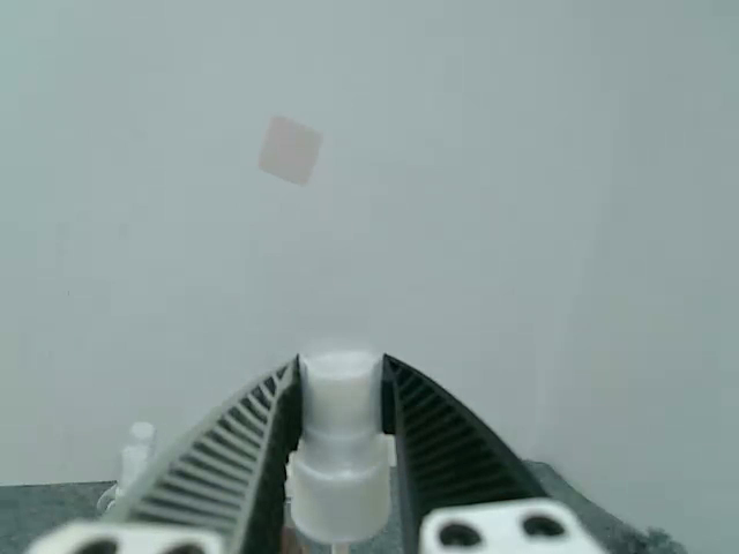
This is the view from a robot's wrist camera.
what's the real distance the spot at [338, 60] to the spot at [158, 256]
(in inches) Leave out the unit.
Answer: 10.7
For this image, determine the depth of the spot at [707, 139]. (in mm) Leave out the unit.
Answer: 640
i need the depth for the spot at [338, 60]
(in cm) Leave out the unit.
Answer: 54.2
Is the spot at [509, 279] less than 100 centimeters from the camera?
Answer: Yes
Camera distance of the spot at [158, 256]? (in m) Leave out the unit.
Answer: 0.514
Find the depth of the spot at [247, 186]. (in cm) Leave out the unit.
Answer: 53.6
